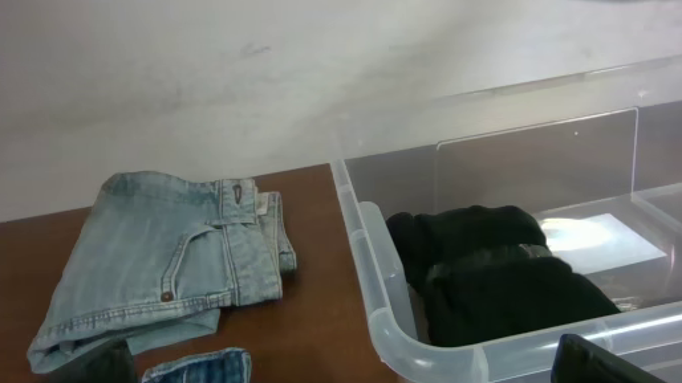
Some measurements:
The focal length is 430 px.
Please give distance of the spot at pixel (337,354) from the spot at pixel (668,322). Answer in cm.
21.1 cm or so.
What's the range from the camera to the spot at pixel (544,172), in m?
0.429 m, roughly.
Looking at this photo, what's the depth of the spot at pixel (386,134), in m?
Roughly 0.393 m from the viewpoint.
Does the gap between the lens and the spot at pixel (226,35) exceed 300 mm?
yes
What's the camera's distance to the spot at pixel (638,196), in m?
0.438 m, roughly.
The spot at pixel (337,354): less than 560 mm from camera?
yes
